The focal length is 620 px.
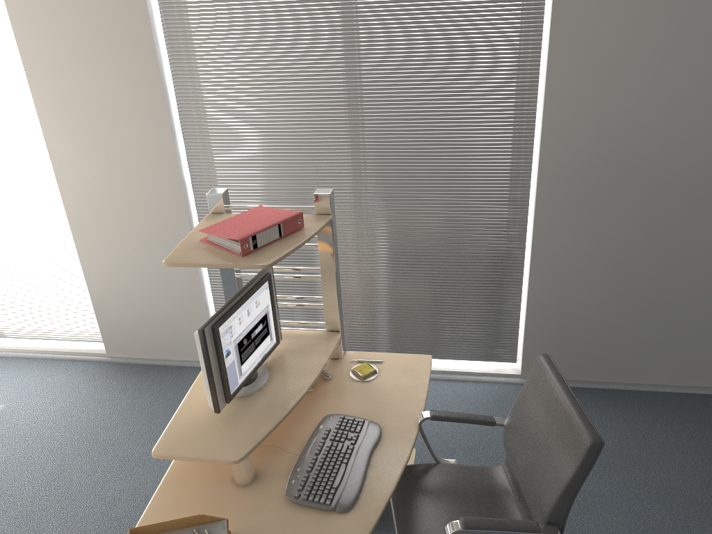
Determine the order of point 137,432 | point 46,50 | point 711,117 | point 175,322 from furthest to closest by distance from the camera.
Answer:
1. point 175,322
2. point 137,432
3. point 46,50
4. point 711,117

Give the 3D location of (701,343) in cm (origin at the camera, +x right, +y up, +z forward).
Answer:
(199, -44, 355)

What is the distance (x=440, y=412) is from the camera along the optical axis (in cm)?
248

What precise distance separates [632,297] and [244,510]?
2450mm

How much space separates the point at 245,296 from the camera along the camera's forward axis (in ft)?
7.77

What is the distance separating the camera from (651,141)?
3.08m

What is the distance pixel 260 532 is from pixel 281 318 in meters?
2.02

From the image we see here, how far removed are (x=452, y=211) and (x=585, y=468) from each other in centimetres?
180

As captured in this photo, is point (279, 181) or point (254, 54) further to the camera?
point (279, 181)

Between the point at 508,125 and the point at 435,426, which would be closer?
the point at 508,125

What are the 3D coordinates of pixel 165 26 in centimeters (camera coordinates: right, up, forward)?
(-101, 127, 326)

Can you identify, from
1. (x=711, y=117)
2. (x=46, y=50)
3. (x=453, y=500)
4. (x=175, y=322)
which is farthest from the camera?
(x=175, y=322)

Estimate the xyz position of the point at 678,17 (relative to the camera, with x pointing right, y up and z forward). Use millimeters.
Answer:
(1467, 1138, 2807)

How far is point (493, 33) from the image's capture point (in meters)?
3.02

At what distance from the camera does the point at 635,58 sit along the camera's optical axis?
2914 millimetres

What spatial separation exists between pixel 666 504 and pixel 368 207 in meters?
2.14

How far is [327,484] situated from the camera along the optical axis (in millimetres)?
2215

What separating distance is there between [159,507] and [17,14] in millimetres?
2688

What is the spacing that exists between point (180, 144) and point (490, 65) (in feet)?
5.84

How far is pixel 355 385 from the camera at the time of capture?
2.74 m

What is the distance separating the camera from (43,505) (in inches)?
125

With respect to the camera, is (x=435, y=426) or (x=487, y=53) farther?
(x=435, y=426)

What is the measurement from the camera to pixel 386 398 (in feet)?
8.72
